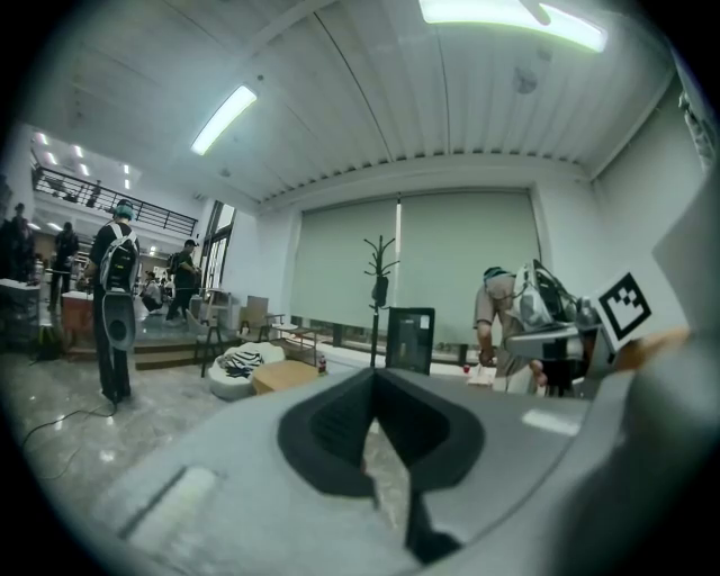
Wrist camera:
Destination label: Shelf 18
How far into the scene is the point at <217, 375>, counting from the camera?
118 cm

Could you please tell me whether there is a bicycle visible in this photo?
No, there is no bicycle visible.

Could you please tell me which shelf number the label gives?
Shelf 18

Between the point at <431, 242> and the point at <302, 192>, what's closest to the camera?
The point at <431, 242>

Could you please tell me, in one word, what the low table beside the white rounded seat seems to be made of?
Wood

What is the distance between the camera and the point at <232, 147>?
138 cm

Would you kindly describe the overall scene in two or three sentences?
This is a fisheye view of a bright indoor space with a shiny floor, pale walls and large windows covered by blinds. Several people are standing or moving about, some chairs and a coat stand are near the windows, and a railed upper level is visible on the left. A grey and black gripper fills much of the foreground.

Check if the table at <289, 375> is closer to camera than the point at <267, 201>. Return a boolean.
True

